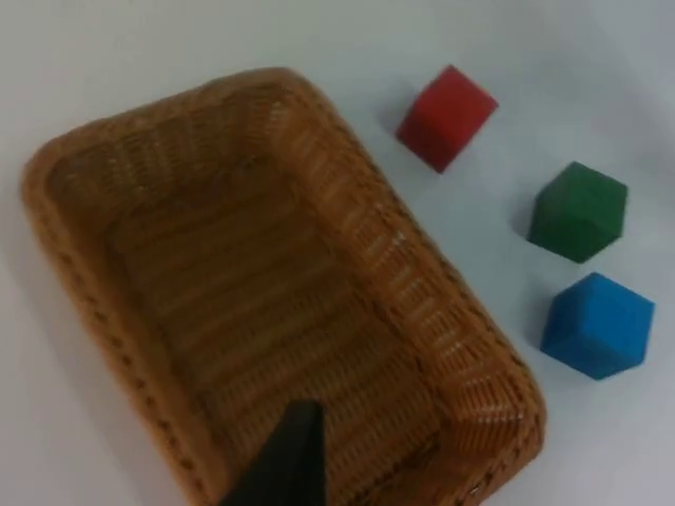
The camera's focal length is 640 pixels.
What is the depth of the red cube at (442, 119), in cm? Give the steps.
True size: about 6.8 cm
Edges: (415, 153), (473, 82)
Size in the image = sqrt((473 - 415)^2 + (153 - 82)^2) = 92 px
Distance = focal length * true size / size in the image = 640 * 6.8 / 92 = 47.3 cm
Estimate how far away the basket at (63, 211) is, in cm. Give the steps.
True size: about 19.9 cm
Edges: (132, 401), (421, 229)
Size in the image = sqrt((421 - 132)^2 + (401 - 229)^2) = 336 px
Distance = focal length * true size / size in the image = 640 * 19.9 / 336 = 37.9 cm
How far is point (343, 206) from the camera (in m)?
0.43
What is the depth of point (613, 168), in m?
0.57
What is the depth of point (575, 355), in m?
0.45
